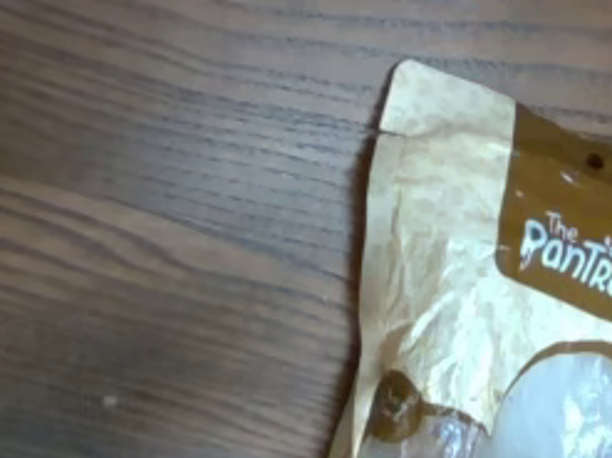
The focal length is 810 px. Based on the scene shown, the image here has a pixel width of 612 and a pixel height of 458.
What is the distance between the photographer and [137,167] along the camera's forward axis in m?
0.26

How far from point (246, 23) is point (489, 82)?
0.08 m

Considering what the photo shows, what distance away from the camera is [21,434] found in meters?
0.26

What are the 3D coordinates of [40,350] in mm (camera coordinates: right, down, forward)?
(-81, 38, 258)

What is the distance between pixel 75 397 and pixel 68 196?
2.48 inches

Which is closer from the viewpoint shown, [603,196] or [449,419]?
[449,419]

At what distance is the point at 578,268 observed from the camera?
0.848ft

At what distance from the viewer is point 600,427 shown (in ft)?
0.89

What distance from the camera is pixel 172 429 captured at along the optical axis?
26.7 cm

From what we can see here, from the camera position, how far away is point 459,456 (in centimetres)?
24.4

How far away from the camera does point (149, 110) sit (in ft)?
0.85

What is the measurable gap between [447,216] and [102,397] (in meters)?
0.12

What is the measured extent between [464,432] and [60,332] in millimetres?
129

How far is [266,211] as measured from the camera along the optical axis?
268 mm

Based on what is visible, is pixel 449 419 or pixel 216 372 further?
pixel 216 372

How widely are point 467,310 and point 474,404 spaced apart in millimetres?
30

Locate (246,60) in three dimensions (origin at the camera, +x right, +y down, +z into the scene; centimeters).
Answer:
(-1.8, -5.3, 26.4)

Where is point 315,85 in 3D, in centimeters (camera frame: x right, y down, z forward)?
(0.4, -4.7, 26.8)

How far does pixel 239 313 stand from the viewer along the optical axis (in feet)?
0.88

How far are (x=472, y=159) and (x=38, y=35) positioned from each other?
0.14 metres
